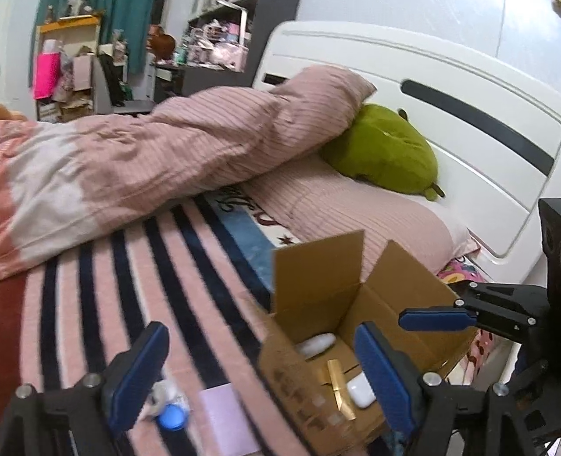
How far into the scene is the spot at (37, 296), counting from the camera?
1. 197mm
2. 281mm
2
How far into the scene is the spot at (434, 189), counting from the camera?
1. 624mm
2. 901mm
1
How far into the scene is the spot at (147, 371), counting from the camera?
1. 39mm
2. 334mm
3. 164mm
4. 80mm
4
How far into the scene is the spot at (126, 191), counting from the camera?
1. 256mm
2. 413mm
2
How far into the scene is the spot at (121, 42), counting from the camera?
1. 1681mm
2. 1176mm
1
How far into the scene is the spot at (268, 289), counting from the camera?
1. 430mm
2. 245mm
1
